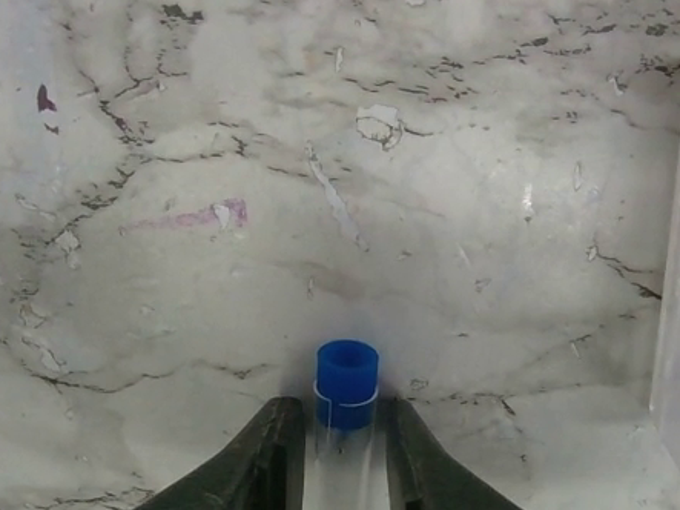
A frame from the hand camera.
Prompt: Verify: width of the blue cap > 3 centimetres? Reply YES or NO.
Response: NO

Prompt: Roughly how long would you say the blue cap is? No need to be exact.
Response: 2 centimetres

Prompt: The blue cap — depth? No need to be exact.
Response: 14 centimetres

